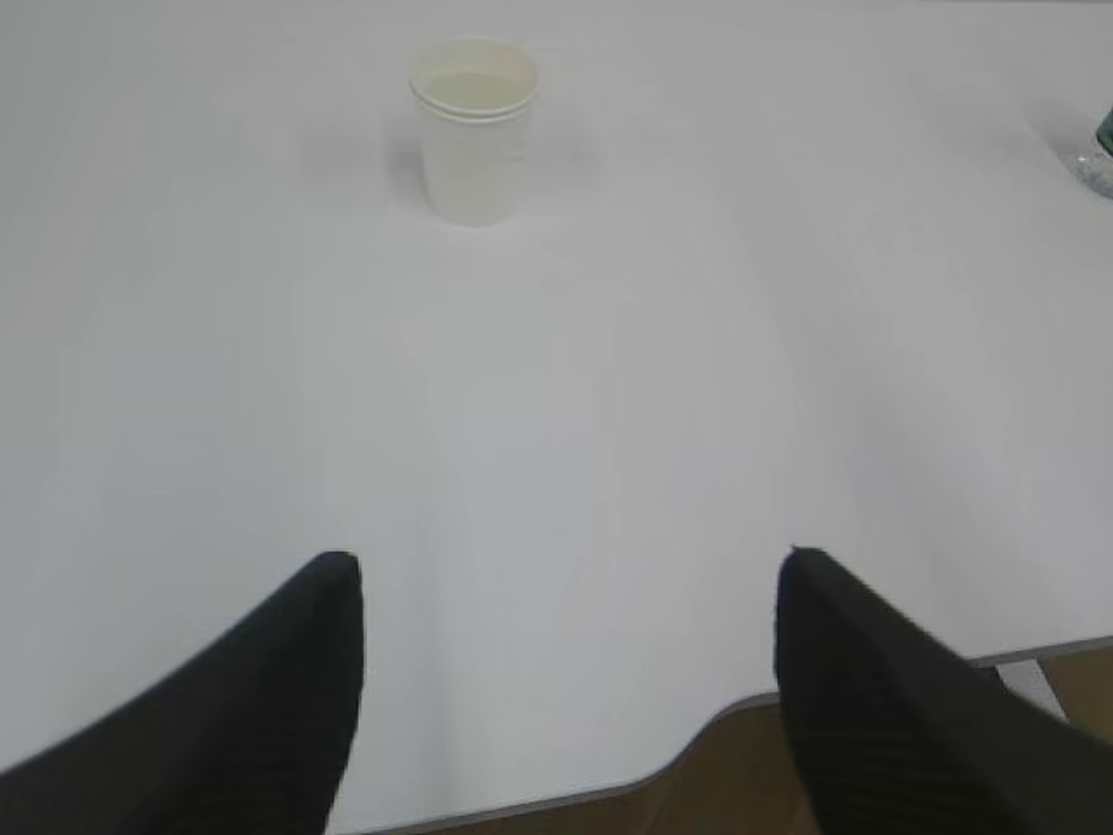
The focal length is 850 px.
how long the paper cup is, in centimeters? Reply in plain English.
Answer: That's around 10.7 centimetres.
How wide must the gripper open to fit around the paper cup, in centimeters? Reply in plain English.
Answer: Something like 6.0 centimetres.
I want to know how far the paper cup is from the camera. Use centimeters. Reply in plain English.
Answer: It's about 47.4 centimetres away.
